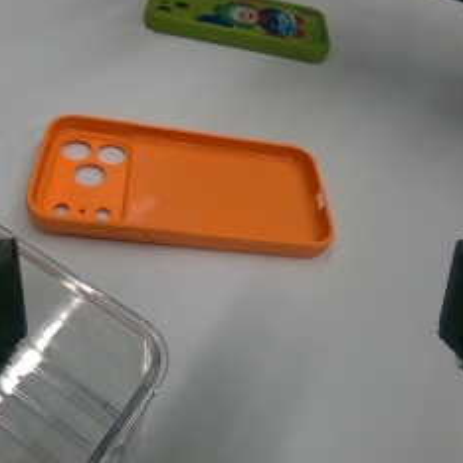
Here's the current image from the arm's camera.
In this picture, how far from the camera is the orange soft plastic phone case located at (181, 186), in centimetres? 23.5 cm
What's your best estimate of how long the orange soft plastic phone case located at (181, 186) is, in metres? 0.157 m
